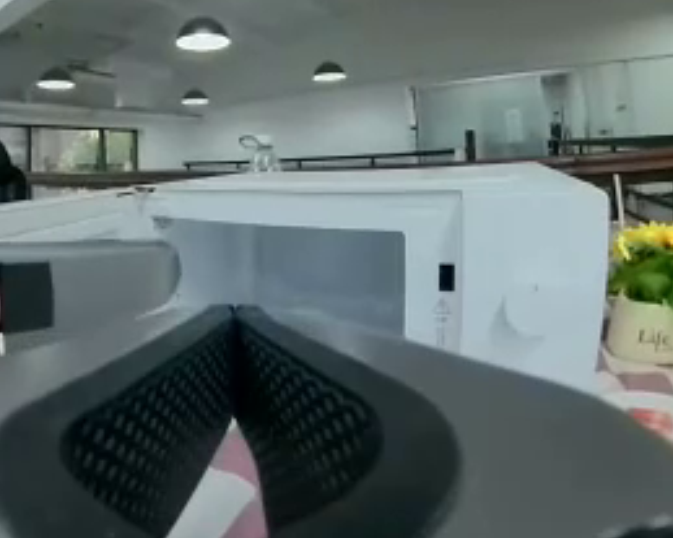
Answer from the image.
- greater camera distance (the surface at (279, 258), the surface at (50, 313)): The surface at (279, 258)
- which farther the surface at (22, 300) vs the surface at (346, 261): The surface at (346, 261)
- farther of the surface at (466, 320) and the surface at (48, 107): The surface at (48, 107)
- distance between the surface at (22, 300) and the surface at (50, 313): 1.0cm
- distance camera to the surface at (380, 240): 59.9cm
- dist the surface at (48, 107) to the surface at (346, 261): 591.2cm
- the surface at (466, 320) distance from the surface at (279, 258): 40.7cm
